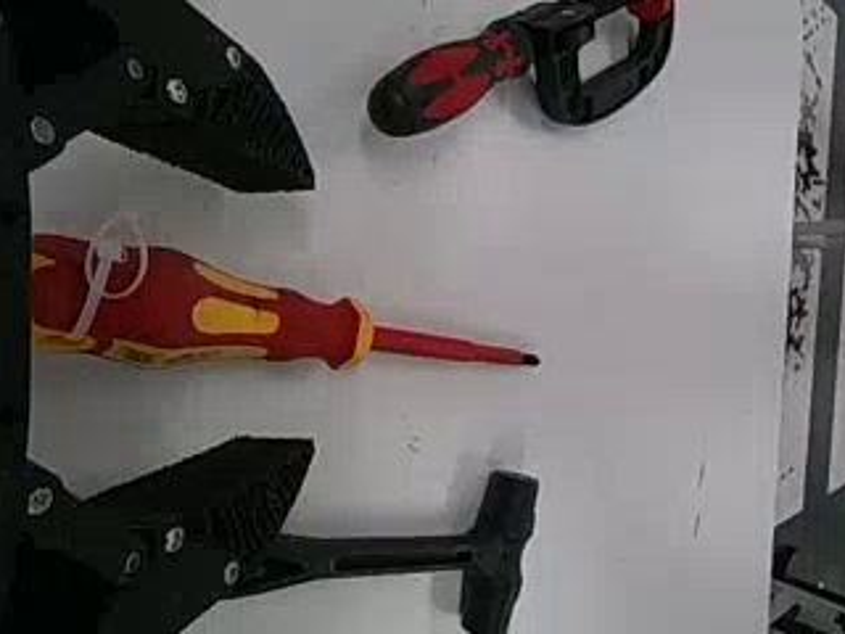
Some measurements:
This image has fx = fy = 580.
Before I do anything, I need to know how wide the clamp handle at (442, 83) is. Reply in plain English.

Something like 2.3 cm.

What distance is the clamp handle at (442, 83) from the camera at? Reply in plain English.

Roughly 19.8 cm from the viewpoint.

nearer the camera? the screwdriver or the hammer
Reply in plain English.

The screwdriver, I think.

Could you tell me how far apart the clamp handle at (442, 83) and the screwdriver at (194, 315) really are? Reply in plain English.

Somewhere around 11.1 cm.

